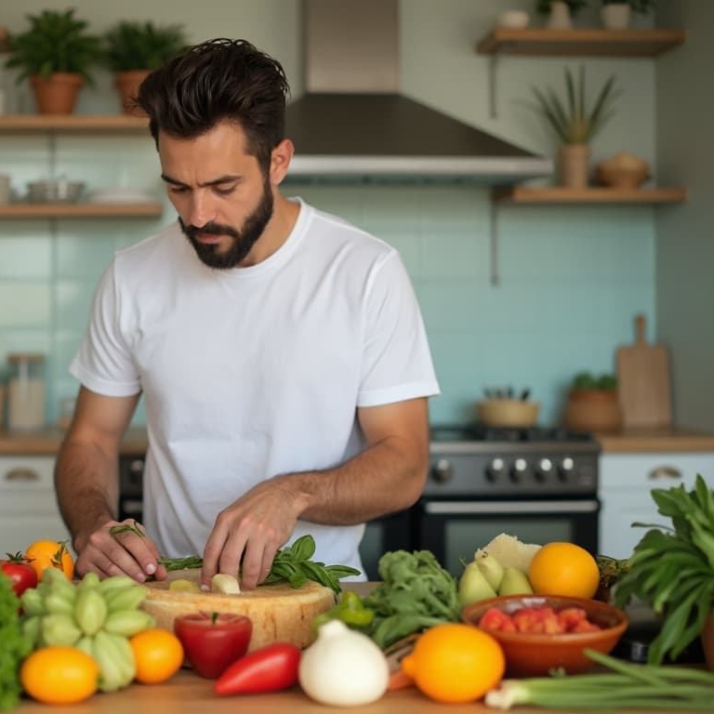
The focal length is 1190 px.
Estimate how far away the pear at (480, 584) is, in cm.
152.2
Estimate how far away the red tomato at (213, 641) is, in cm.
139.9
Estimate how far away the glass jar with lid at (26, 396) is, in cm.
410.9
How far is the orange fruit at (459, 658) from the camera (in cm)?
129.6
